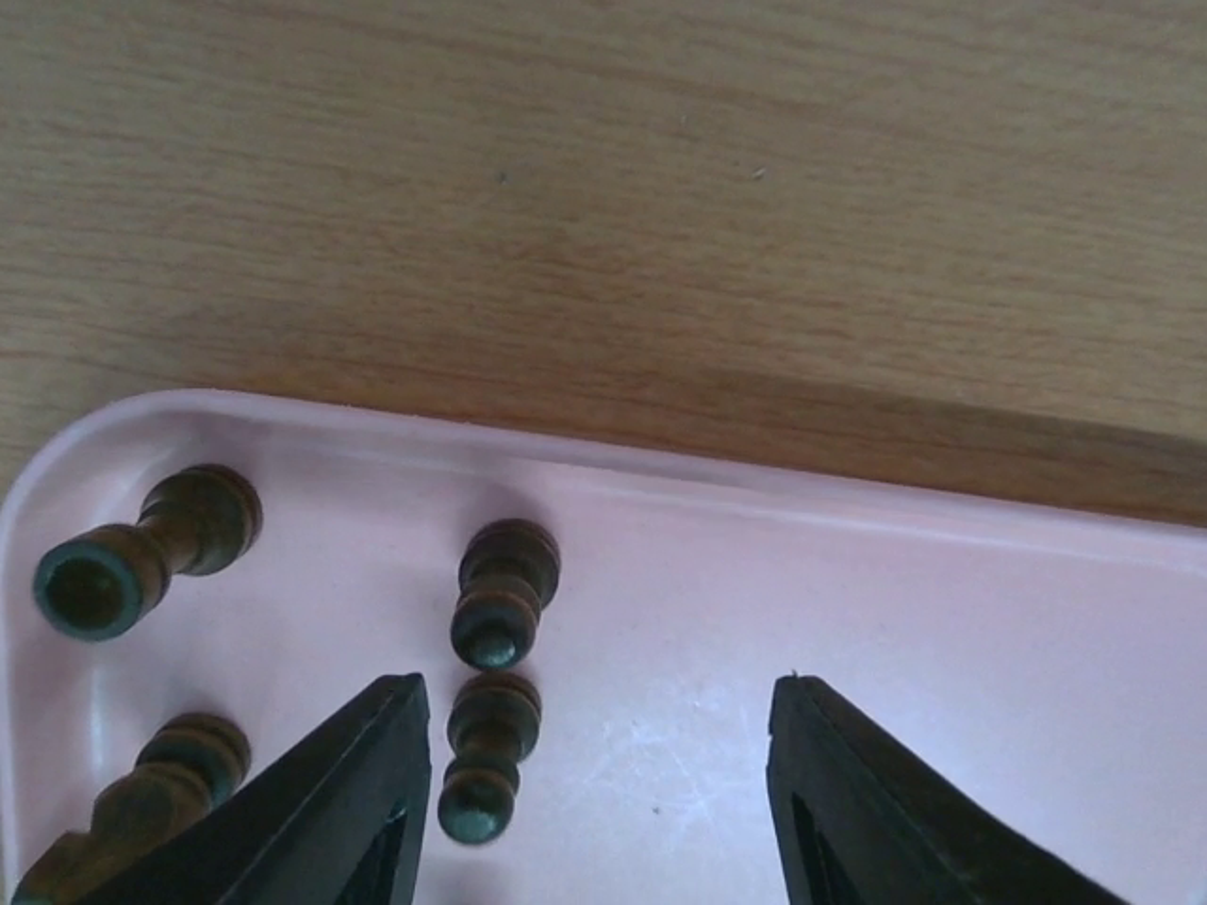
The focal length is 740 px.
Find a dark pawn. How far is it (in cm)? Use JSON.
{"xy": [102, 579], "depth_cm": 8.9}
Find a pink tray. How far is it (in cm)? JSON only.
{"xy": [1025, 641], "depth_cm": 12.4}
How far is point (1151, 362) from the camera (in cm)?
11.5
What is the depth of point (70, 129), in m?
0.107
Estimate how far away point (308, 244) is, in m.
0.111
